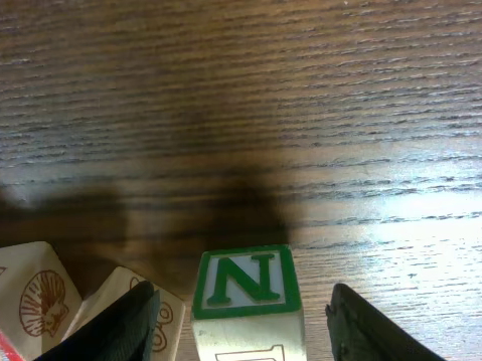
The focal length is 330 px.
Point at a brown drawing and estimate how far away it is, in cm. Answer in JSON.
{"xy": [44, 310], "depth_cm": 9.9}
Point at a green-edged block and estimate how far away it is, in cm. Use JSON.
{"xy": [248, 283], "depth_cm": 9.1}
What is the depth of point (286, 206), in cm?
10.4
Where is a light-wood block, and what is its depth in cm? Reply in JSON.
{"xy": [248, 307], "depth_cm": 8.4}
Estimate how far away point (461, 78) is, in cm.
8.7
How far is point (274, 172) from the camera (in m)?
0.099
